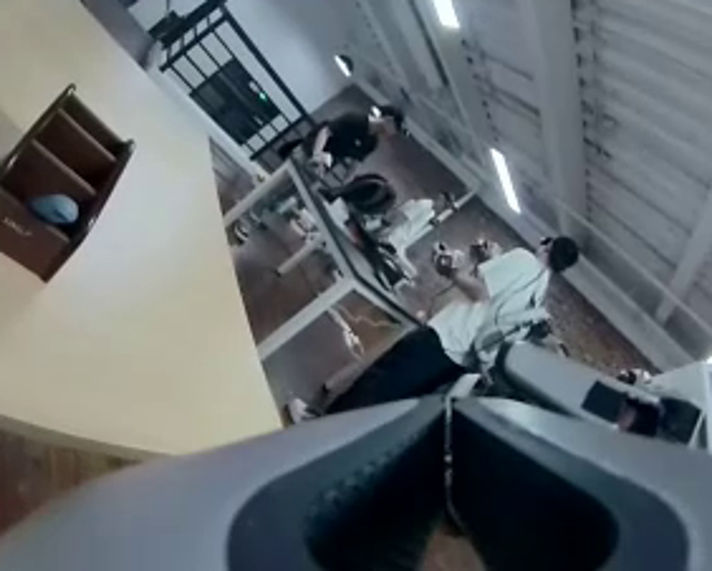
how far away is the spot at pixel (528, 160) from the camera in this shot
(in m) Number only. 4.08
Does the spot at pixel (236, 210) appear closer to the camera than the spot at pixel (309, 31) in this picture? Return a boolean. true
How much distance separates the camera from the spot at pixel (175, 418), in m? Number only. 0.41
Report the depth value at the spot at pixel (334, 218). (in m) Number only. 2.20
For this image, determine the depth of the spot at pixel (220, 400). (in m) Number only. 0.49
